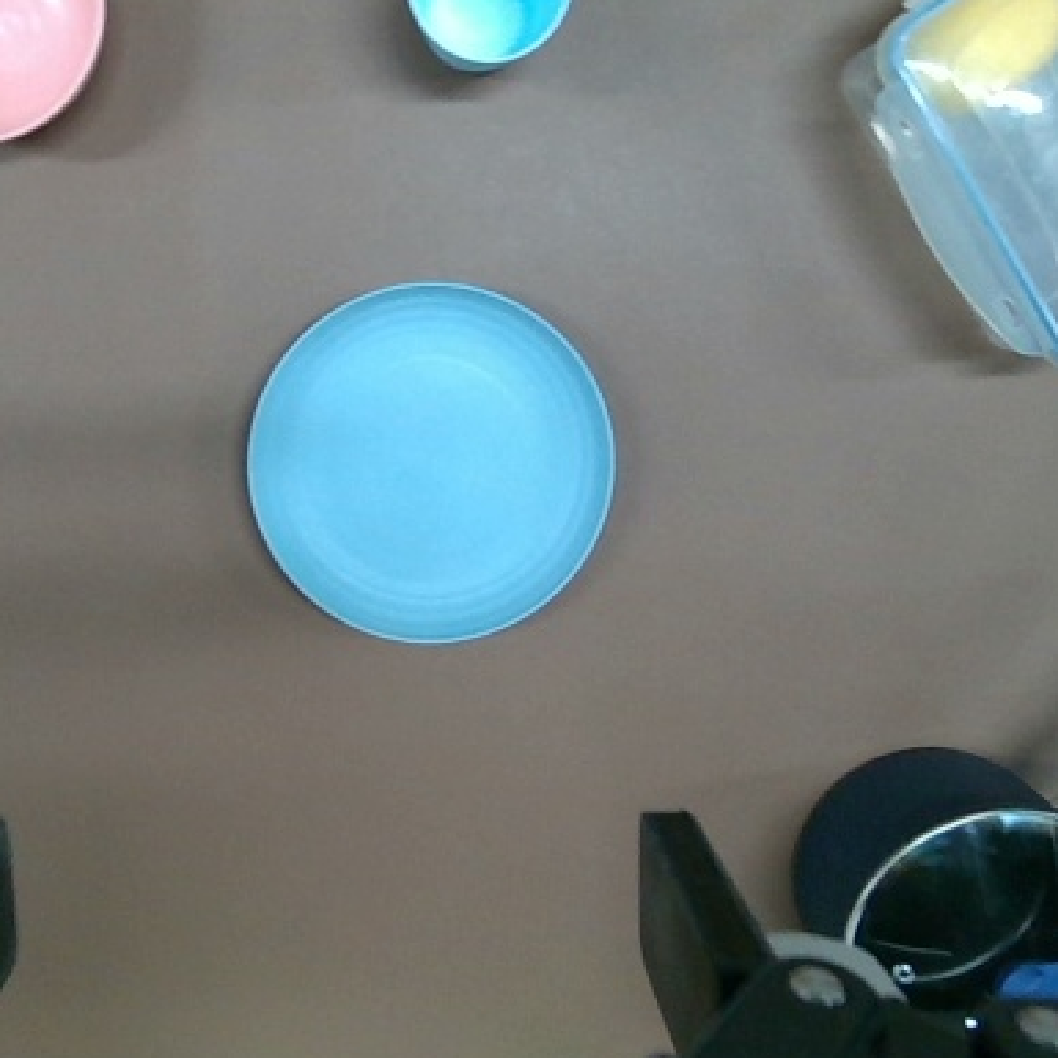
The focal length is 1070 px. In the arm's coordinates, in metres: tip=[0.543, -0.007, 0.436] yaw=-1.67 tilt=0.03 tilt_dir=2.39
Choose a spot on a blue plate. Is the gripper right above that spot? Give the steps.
Blue plate: pixel (432, 465)
Going straight down, the gripper lands at: (387, 438)
Error right in the picture ≈ 0.025 m
Error up in the picture ≈ -0.016 m
Picture right, in the arm's axes = (cos(yaw), sin(yaw)) = (cos(-1.67), sin(-1.67)) = (-0.099, -0.995)
Picture up, in the arm's axes = (-sin(yaw), cos(yaw)) = (0.995, -0.099)
Move = error right * picture right + error up * picture up = 0.025 * (-0.099, -0.995) + (-0.016) * (0.995, -0.099) = (-0.018, -0.023) m
Goal = tip + move = (0.543, -0.007) + (-0.018, -0.023) = (0.525, -0.030) m
Length of the move = sqrt((-0.018)^2 + (-0.023)^2) = 0.029 m
Lined up (within 0.02 m)? 0.029 >= 0.02, so no
